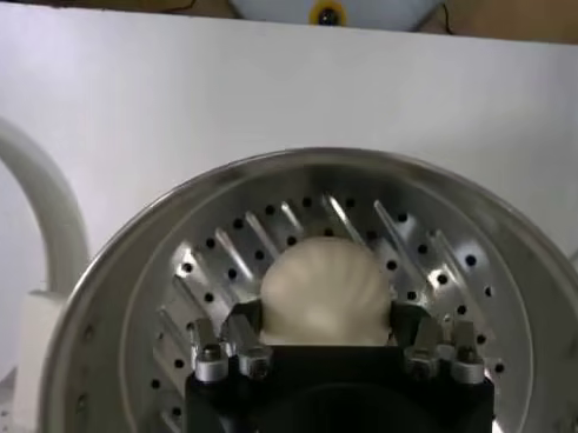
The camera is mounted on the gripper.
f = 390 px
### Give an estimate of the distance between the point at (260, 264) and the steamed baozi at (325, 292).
Approximately 6.0 centimeters

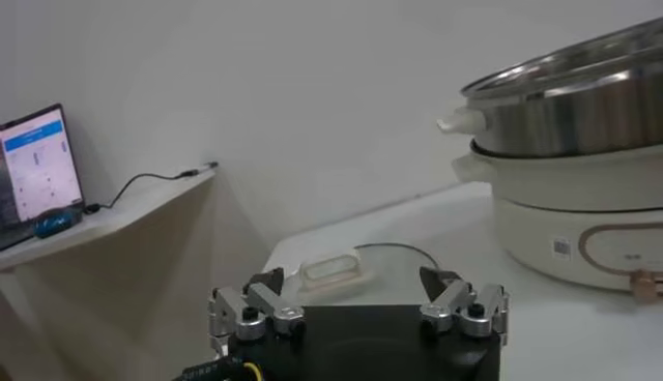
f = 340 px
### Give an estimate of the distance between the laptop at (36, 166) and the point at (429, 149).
Approximately 86.8 centimeters

